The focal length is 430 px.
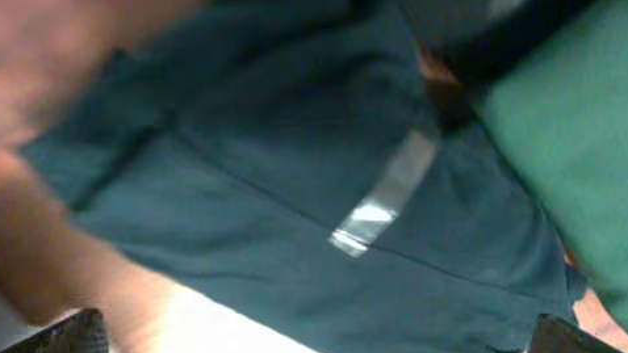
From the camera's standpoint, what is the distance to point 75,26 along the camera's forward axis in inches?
6.71

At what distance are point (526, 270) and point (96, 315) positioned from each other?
0.149 meters

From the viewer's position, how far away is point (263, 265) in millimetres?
159

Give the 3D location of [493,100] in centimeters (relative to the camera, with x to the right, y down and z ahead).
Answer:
(6.5, -2.8, 15.5)

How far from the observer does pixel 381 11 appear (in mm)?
133

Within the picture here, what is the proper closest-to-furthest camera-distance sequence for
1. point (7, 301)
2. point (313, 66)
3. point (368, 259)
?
point (313, 66)
point (368, 259)
point (7, 301)

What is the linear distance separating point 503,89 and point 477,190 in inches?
1.47

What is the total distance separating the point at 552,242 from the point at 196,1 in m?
0.171

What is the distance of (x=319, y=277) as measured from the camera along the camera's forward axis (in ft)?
0.524

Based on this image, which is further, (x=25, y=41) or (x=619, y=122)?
(x=25, y=41)

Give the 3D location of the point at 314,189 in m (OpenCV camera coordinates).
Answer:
(0.000, 0.005, 0.144)

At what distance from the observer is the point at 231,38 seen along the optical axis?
0.446ft

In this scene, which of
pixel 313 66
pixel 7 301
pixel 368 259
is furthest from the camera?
pixel 7 301

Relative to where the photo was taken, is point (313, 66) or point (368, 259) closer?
point (313, 66)

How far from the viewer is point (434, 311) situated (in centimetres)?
16.9

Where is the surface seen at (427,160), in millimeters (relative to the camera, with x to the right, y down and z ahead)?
(40, -5, 149)

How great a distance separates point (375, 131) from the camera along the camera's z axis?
14.2 centimetres

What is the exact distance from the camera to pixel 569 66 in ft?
0.476

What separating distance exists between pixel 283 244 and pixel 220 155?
0.130 ft

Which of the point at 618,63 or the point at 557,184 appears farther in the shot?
the point at 557,184

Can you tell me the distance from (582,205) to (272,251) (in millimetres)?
122

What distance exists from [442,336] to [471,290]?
2.5 centimetres

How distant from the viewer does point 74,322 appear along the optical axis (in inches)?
3.30
